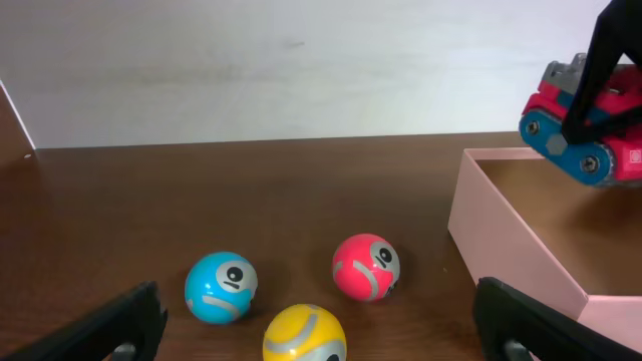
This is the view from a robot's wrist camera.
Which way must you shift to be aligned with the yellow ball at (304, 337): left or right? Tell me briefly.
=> Hmm, left.
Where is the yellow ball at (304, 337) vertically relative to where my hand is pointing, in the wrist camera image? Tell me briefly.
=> 10.9 cm down in the tool frame.
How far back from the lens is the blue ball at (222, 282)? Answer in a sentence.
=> It's 25.1 cm away.
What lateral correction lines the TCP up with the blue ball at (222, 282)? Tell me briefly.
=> Just about 7.7 cm to the left.
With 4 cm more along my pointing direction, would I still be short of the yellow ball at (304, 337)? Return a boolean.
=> True
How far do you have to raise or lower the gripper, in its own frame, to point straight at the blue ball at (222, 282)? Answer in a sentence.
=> It's 10.8 cm down in the gripper's frame.
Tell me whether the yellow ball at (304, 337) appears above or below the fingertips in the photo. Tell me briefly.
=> In the photo, the yellow ball at (304, 337) is below the fingertips.
